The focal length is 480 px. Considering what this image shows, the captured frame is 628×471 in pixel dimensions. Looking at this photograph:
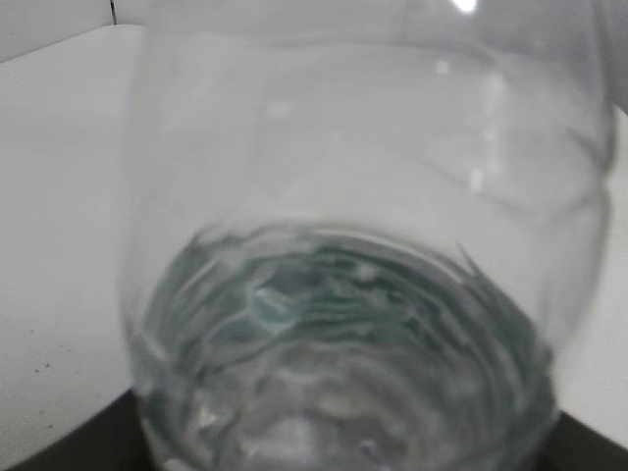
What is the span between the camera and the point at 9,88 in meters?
0.415

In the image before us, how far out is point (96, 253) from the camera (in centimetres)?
23.3

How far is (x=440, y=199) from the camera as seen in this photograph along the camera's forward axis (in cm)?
29.0

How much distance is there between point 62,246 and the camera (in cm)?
23.6

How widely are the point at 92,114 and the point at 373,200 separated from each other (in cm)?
23.7

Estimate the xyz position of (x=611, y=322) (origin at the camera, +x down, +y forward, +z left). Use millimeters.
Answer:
(43, 205, -125)

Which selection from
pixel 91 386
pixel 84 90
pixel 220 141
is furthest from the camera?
pixel 84 90

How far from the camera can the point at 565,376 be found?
0.604ft

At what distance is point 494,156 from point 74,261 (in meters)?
0.272

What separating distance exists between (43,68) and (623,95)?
1.773 ft

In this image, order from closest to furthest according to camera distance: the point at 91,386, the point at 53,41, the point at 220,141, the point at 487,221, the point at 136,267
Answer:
the point at 91,386
the point at 136,267
the point at 487,221
the point at 220,141
the point at 53,41

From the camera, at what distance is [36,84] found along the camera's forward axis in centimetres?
42.7

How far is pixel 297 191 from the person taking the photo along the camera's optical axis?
0.290 metres

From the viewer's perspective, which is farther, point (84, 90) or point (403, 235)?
point (84, 90)

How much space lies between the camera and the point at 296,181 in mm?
300

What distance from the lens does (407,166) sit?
32.3 cm

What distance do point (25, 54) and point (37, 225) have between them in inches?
13.37

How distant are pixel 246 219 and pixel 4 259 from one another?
115mm

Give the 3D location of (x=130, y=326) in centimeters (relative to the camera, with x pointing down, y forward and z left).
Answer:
(4.3, 19.4, 7.4)

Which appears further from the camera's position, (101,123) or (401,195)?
(101,123)

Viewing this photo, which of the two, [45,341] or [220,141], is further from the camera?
[220,141]

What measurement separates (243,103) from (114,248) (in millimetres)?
187

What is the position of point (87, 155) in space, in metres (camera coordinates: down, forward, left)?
(-0.042, 0.318, 0.148)
